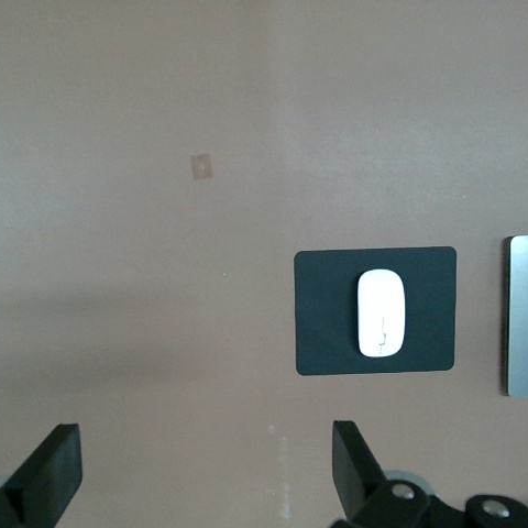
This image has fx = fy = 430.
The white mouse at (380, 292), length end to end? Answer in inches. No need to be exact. It measures roughly 4 in.
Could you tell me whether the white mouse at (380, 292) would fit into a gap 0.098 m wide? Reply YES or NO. YES
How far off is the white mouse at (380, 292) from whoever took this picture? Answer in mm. Approximately 530 mm.
